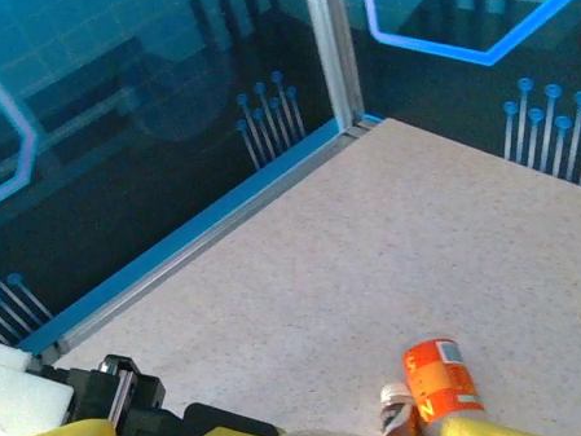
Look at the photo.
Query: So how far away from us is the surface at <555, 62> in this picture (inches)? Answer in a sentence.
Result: I'd say 24.4in.
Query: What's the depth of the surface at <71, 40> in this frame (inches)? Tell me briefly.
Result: Maybe 25.5in.
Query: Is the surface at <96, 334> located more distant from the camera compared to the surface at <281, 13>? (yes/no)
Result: no
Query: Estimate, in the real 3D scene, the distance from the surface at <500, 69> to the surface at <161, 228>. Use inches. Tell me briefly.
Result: About 21.8in, straight-line.
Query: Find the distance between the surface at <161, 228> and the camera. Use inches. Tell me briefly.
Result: Somewhere near 32.9in.
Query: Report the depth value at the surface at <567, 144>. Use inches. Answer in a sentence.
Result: I'd say 26.3in.
